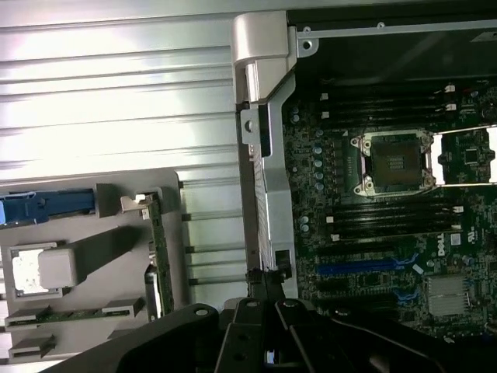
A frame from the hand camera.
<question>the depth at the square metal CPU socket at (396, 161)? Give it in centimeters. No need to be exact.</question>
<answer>35 centimeters.</answer>
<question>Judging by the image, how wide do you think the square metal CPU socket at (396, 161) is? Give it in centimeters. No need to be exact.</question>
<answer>Looks like 8 centimeters.</answer>
